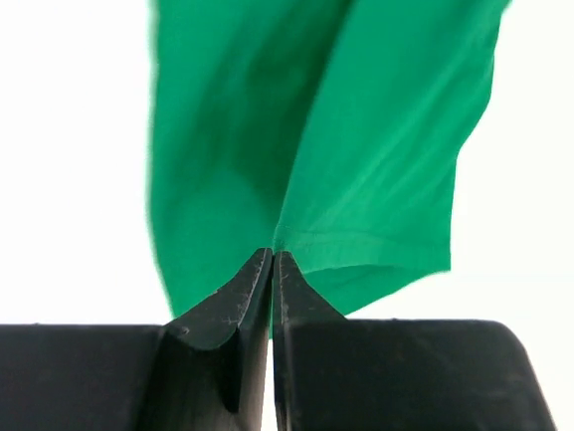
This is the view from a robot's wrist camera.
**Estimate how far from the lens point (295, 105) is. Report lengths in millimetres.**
The camera is 252 mm from point (295, 105).

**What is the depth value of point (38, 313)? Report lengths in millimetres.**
259 mm, roughly.

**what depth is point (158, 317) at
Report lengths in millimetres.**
Depth: 280 mm.

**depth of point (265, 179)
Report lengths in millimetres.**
262 mm.

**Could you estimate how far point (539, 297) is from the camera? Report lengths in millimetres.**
The camera is 359 mm from point (539, 297).

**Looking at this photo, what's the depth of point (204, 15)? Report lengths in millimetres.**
It's roughly 230 mm from the lens.

